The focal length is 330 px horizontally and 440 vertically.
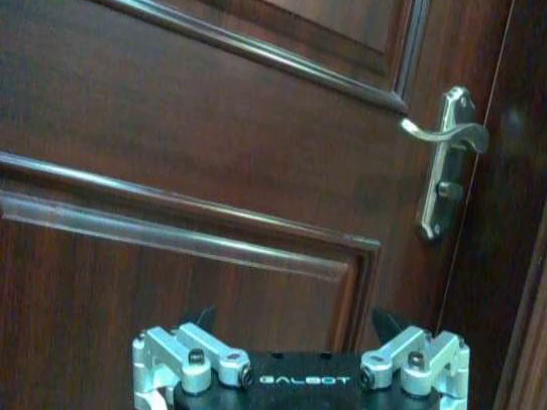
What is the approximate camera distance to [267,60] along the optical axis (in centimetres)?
34.2

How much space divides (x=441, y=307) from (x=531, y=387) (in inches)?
4.41

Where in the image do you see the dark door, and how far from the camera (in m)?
(183, 161), 0.338 m

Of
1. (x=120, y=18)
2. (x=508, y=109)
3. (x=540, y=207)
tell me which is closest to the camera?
(x=120, y=18)

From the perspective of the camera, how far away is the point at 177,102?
32.8 cm

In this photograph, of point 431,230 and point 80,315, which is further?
point 431,230

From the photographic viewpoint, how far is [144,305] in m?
0.35

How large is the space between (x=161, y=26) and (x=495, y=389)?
1.508 ft

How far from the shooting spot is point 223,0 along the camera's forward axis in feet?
1.07

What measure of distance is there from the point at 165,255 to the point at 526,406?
40.4cm

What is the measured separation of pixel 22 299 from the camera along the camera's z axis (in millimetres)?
323

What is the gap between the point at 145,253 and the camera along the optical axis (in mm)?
342

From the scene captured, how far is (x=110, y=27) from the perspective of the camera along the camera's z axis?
305mm

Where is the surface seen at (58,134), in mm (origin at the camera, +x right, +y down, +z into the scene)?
(-201, -49, 308)

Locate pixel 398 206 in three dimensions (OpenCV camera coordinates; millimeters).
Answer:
(153, 1, 404)

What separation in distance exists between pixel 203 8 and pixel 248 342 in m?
0.28

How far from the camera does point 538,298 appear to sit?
344 mm

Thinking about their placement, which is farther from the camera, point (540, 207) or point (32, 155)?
point (540, 207)
